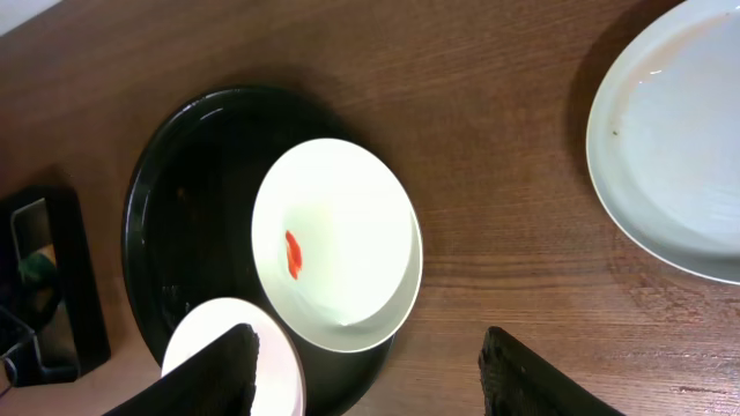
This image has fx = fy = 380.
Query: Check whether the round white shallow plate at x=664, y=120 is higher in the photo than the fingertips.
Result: Yes.
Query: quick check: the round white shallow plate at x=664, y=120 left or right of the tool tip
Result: Right, as far as I can tell.
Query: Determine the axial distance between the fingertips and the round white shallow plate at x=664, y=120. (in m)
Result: The round white shallow plate at x=664, y=120: 0.187 metres.
